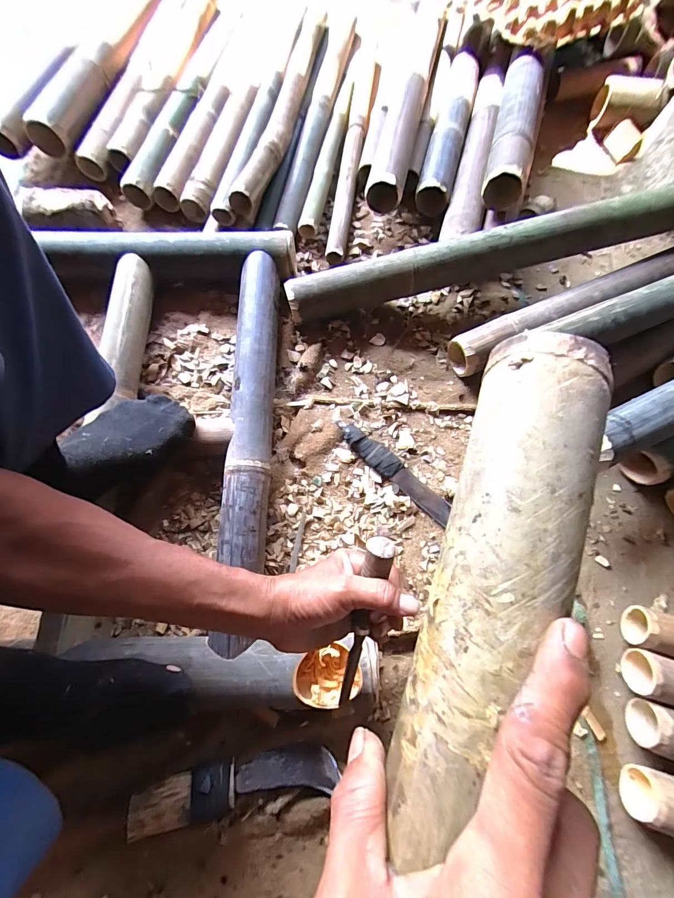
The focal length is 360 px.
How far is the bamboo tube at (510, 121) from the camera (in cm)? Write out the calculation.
Opposite edges: (533, 53), (498, 211)
Physical size ≈ 29.9 cm
Size in pixels = sqrt((533 - 498)^2 + (211 - 53)^2) = 162 px
Distance from the camera = focal length * physical size / size in pixels = 360 * 29.9 / 162 = 66.4 cm
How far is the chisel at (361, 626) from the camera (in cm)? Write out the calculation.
Opposite edges: (378, 536), (348, 701)
Physical size ≈ 16.7 cm
Size in pixels = sqrt((378 - 348)^2 + (701 - 536)^2) = 168 px
Distance from the camera = focal length * physical size / size in pixels = 360 * 16.7 / 168 = 35.8 cm
